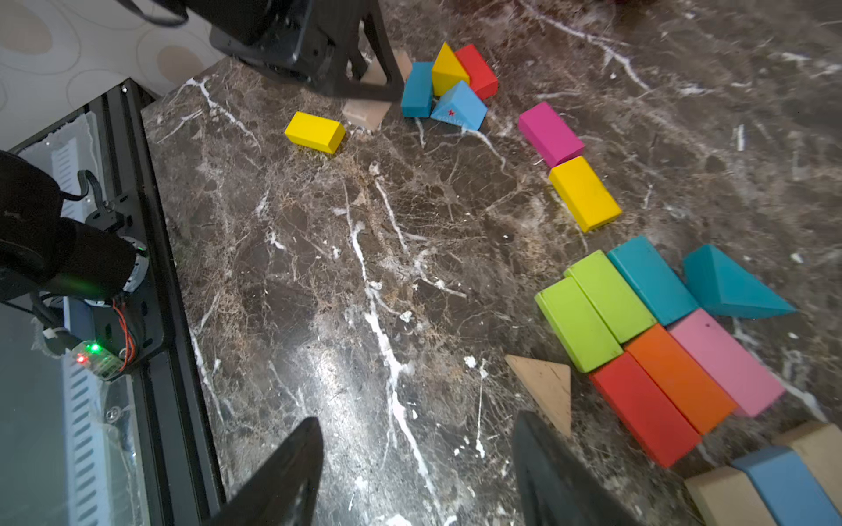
### Do I correct left or right to get aligned with the bare wood wedge?
right

### Along the direction of approach, how far does the bare wood wedge lie ahead of the tips?
7.7 centimeters

